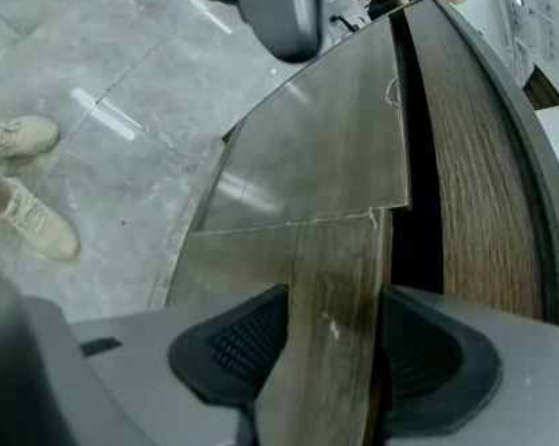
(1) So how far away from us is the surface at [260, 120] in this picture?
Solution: 43.8 cm
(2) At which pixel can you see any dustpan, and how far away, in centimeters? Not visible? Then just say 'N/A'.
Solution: N/A
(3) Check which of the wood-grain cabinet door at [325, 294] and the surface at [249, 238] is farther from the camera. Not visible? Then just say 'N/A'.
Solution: the surface at [249, 238]
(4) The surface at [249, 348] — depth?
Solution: 7.6 cm
